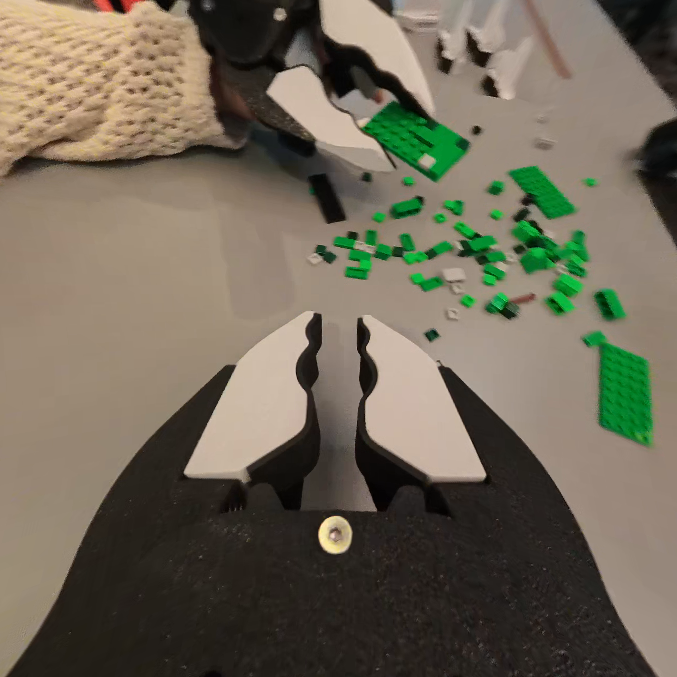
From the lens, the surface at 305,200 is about 23.9 cm away.
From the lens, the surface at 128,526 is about 5.4 cm away.
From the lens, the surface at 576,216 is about 26.8 cm away.
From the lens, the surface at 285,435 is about 7.1 cm away.
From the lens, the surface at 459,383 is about 8.8 cm away.
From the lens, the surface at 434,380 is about 8.9 cm away.
